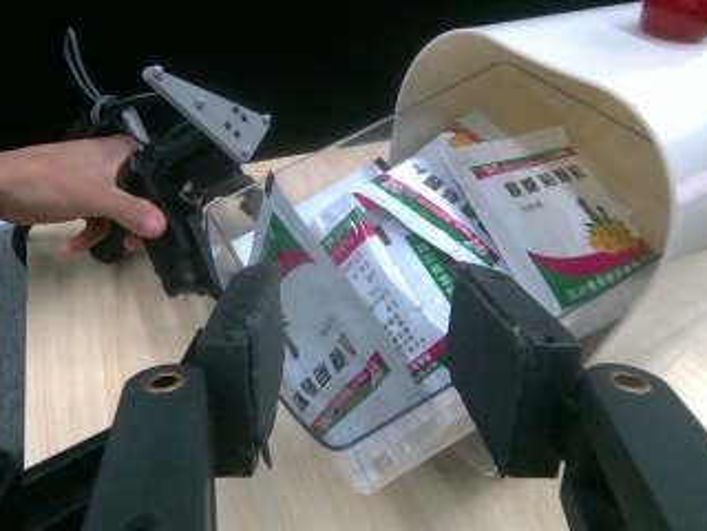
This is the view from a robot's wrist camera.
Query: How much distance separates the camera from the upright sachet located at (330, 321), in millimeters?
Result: About 151 mm.
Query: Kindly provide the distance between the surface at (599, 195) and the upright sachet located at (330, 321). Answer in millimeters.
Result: I'd say 128 mm.
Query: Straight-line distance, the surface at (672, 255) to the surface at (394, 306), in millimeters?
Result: About 83 mm.
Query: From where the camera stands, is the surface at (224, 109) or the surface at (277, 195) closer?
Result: Should be the surface at (277, 195).
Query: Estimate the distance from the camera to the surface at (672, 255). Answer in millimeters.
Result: The surface at (672, 255) sits about 144 mm away.
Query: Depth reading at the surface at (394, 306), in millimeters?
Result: 165 mm.
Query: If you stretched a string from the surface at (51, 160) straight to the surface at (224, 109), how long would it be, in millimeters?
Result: I get 111 mm.
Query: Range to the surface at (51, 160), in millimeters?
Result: I'd estimate 281 mm.
